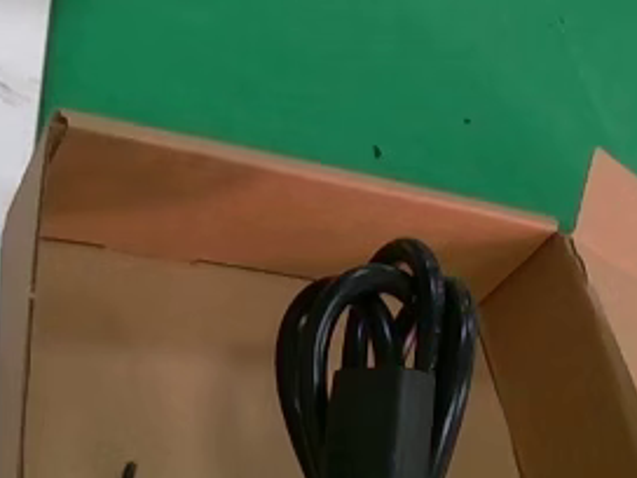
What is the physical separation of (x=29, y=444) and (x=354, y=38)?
25.9 centimetres

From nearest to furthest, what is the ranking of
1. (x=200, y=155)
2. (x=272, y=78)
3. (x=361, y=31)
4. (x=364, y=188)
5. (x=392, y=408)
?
(x=392, y=408)
(x=200, y=155)
(x=364, y=188)
(x=272, y=78)
(x=361, y=31)

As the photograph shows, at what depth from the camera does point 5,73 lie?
31.2 centimetres

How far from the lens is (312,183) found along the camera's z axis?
274 mm

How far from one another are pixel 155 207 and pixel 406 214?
0.080m

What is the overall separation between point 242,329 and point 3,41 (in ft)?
0.438

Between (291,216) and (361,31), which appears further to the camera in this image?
(361,31)

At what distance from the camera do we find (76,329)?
26.4cm

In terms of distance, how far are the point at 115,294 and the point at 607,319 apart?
16.6 cm

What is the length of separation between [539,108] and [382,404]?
14.15 inches

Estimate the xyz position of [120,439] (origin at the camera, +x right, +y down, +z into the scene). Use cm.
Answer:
(-5.4, 5.4, 25.2)

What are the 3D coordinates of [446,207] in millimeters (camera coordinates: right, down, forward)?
(41, -10, 297)

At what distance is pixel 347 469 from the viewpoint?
14.5 cm

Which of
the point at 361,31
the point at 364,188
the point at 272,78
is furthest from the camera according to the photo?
the point at 361,31

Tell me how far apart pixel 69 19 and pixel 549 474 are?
23.8 cm

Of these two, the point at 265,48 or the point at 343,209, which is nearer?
the point at 343,209

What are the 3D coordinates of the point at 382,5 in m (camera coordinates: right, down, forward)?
(0.032, -0.118, 0.460)

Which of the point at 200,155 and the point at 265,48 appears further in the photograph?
the point at 265,48

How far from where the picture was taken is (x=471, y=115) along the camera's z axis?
0.443m

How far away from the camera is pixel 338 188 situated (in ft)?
0.913

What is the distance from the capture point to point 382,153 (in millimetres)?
390

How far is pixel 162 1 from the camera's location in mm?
376

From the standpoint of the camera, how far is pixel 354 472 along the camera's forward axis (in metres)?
0.145
